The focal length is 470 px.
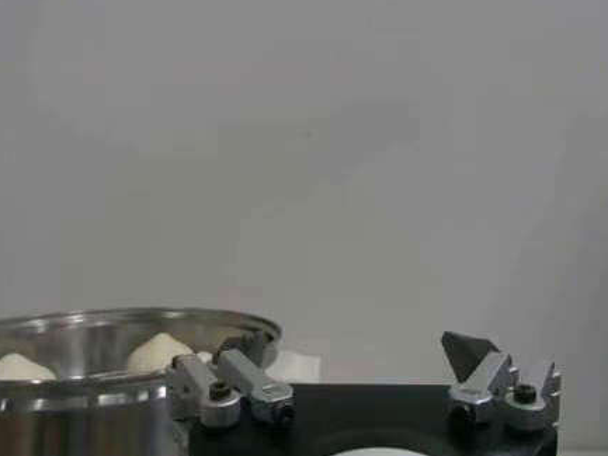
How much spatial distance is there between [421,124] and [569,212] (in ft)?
0.88

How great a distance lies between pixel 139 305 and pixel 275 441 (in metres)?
0.65

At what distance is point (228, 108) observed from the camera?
72.7cm

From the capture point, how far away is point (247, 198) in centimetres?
72.6

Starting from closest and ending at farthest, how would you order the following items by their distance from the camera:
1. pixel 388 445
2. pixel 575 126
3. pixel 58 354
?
1. pixel 388 445
2. pixel 58 354
3. pixel 575 126

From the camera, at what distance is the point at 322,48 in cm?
71.4

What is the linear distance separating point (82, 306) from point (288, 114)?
17.26 inches

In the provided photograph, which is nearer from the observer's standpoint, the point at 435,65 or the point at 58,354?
the point at 58,354

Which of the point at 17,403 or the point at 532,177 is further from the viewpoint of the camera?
the point at 532,177

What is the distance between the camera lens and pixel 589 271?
27.24 inches

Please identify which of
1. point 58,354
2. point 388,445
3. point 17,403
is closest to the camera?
point 388,445

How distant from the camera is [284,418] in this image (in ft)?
0.47

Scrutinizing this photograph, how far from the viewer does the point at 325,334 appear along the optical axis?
0.72 metres

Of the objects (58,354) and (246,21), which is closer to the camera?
(58,354)

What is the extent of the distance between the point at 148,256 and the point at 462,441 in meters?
0.67

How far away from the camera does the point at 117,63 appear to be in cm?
73.8

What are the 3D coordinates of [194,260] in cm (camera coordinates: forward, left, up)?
(73.2, 16.8, -5.0)

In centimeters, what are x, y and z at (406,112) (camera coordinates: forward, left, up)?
(70.8, -15.8, 17.6)

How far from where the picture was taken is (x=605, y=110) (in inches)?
27.02

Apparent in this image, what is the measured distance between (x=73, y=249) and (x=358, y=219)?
44.5 cm

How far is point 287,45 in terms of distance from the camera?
71.8 cm

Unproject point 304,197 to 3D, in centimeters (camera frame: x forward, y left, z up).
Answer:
(72.0, -0.1, 4.7)

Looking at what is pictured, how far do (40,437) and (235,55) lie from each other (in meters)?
0.59
